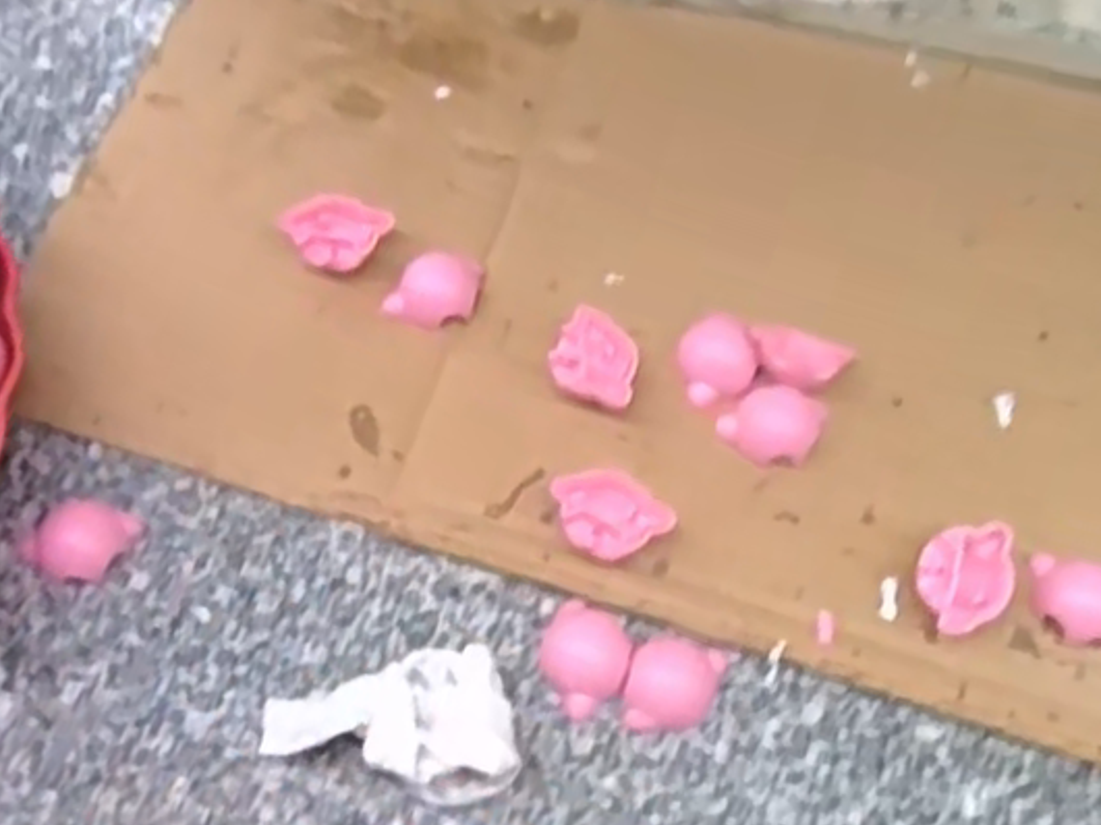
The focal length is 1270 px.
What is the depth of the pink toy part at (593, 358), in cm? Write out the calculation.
Opposite edges: (547, 354), (634, 395)
True size: about 3.3 cm
Size in the image = sqrt((634 - 547)^2 + (395 - 354)^2) = 96 px
Depth = focal length * true size / size in the image = 1270 * 3.3 / 96 = 43.7 cm
